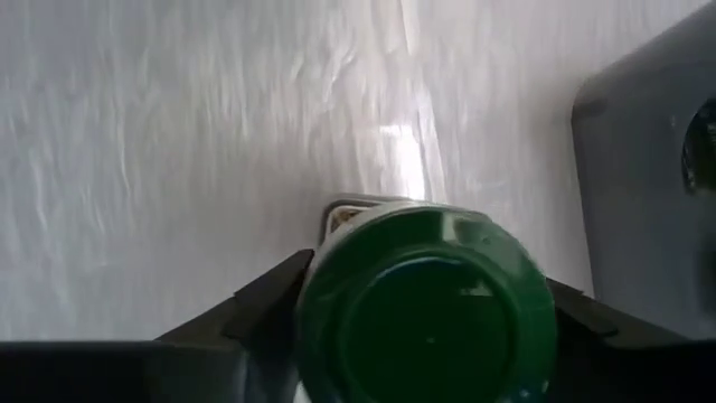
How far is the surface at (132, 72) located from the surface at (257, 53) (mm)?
about 54 mm
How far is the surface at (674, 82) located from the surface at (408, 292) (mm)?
about 127 mm
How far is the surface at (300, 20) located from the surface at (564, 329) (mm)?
about 150 mm
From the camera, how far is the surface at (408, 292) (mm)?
about 62 mm
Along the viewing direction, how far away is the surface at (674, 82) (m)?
about 0.121 m
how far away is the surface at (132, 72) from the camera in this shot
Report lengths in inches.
about 6.1 in
